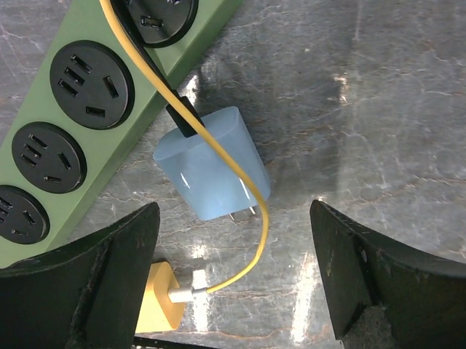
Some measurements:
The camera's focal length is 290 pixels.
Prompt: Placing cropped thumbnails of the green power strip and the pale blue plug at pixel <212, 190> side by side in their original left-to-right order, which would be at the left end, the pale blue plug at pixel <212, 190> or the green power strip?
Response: the green power strip

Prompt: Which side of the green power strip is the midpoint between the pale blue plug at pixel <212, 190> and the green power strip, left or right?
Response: right

